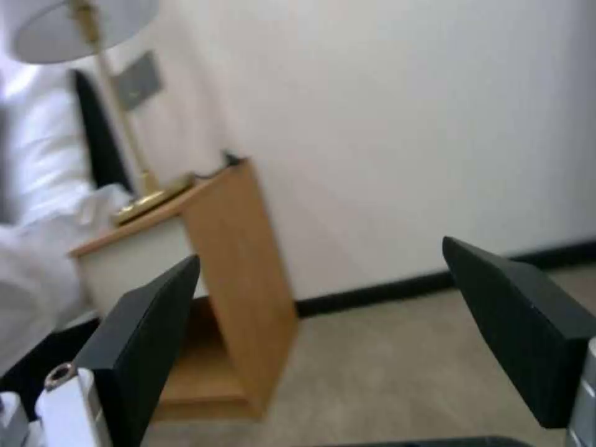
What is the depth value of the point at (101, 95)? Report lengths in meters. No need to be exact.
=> ~1.02 m.
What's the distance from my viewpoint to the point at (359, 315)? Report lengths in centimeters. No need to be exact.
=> ~90 cm.
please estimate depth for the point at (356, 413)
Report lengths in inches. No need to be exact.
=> ~25 in.
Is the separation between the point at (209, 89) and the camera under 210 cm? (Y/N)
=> Y.
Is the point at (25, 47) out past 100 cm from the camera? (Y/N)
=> N.
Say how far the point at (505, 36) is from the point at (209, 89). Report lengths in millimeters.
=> ~734 mm.
